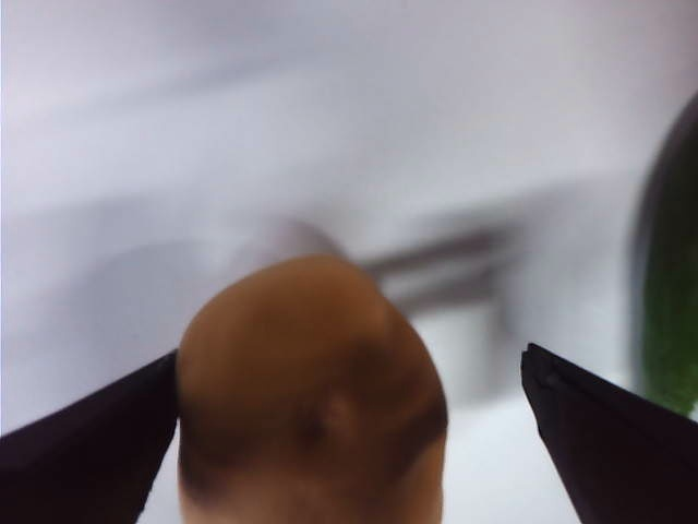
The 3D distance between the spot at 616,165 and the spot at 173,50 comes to 145 millimetres.
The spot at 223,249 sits 160 millimetres from the camera.
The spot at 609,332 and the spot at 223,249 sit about 133 millimetres from each other.
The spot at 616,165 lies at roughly 162 millimetres from the camera.
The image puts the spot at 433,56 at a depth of 156 millimetres.
